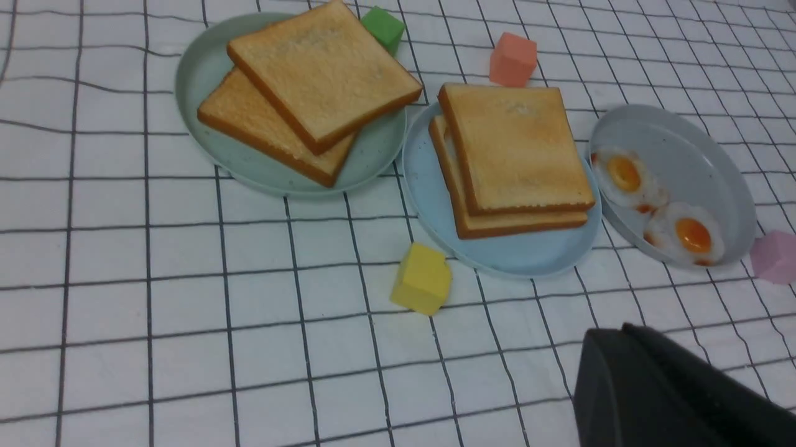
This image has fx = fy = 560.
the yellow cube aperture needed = 4.1cm
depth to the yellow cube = 39.3cm
